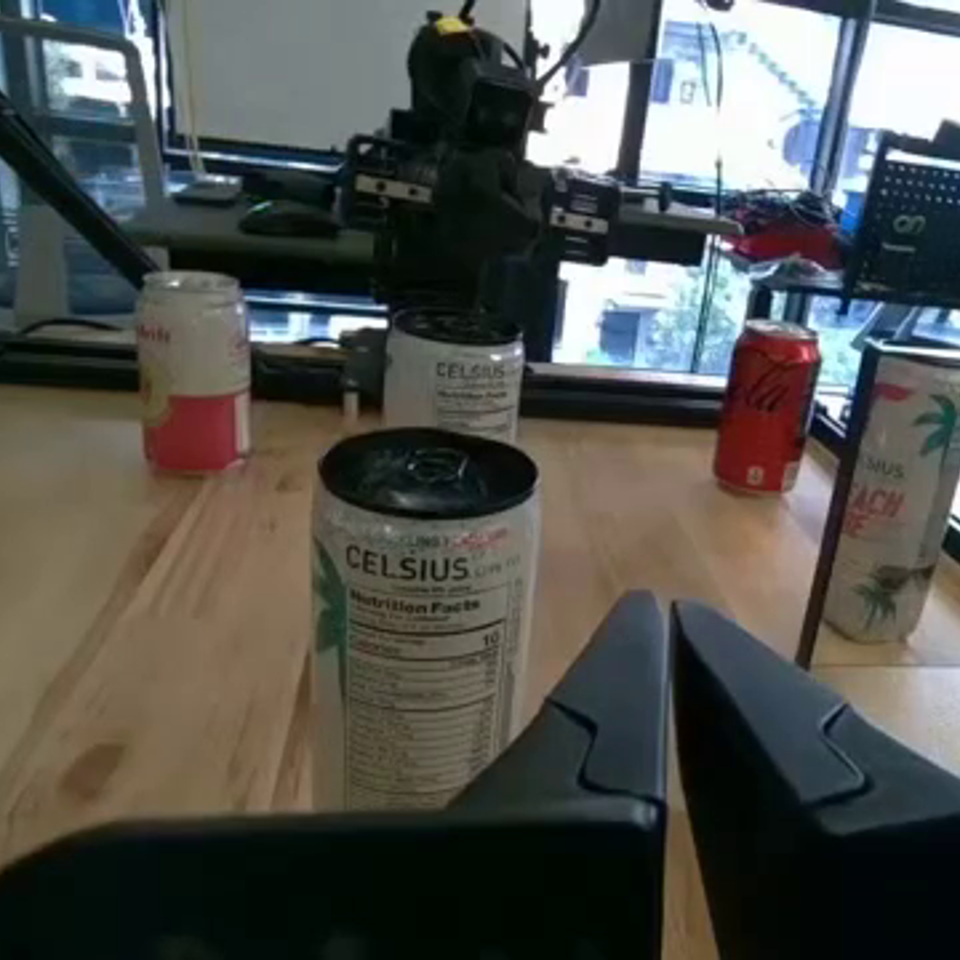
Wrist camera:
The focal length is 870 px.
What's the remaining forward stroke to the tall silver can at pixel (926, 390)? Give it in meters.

Approx. 0.316 m.

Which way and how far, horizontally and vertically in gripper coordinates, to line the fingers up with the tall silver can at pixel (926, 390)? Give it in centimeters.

Right by 14.6 cm, down by 5.1 cm.

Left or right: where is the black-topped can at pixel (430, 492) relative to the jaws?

Left.

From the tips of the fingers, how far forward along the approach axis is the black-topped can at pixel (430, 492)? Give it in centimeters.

Approx. 9.2 cm.

